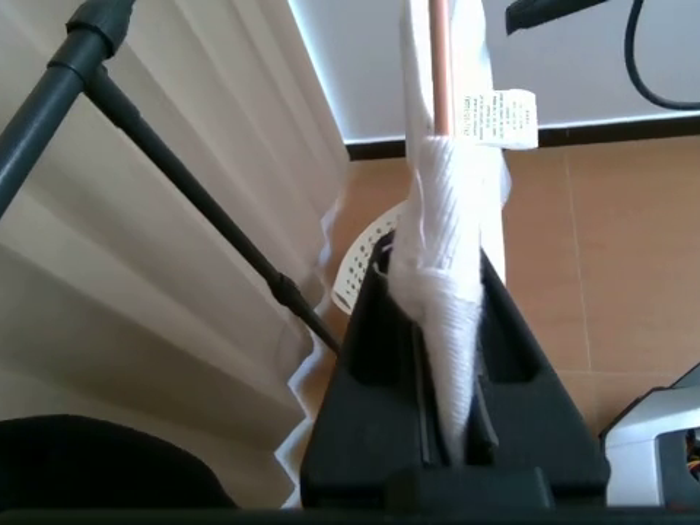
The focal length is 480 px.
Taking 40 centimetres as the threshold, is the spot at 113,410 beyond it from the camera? Yes
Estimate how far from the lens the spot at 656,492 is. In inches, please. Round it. I'd say 34 inches.
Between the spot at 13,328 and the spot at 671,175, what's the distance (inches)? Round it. 63 inches or so.
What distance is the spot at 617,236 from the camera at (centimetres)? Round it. The spot at 617,236 sits about 132 centimetres away.
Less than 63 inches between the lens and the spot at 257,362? Yes
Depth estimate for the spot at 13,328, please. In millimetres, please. That's 622 millimetres.
